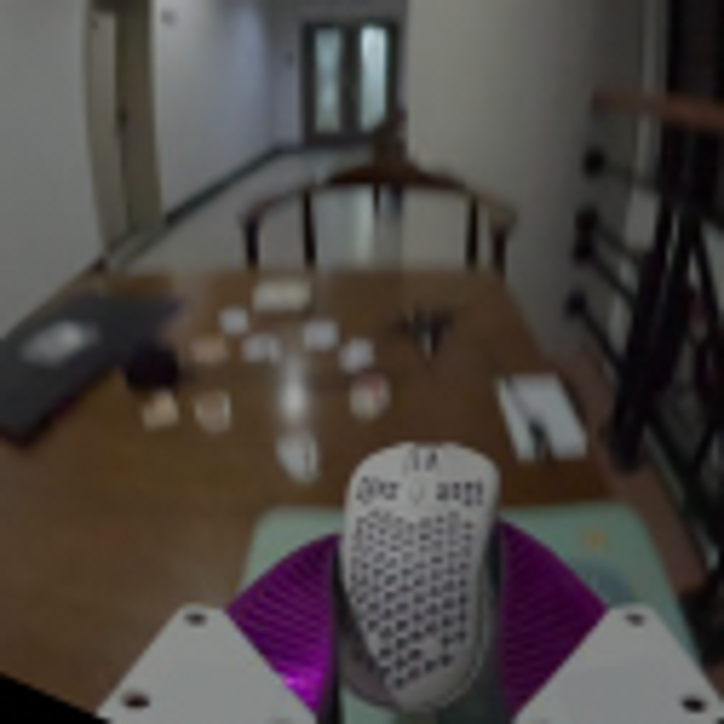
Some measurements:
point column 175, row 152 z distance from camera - 13 feet
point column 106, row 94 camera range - 10 feet
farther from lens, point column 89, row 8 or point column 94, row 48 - point column 94, row 48
